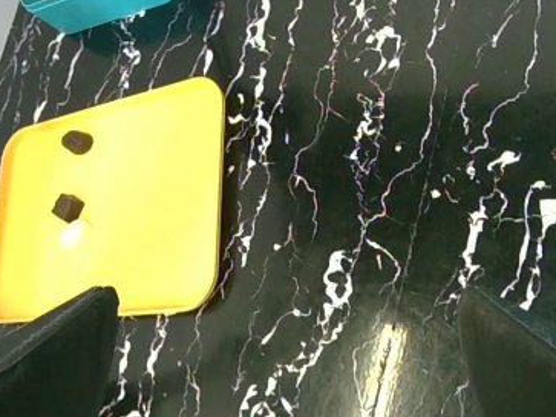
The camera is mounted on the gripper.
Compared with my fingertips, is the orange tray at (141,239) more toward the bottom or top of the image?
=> The orange tray at (141,239) is nearer the top of the image than the fingertips.
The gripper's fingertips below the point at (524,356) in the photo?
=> No.
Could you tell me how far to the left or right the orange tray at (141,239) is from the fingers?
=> About 14.0 cm to the left.
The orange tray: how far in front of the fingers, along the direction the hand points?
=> Something like 27.4 cm.
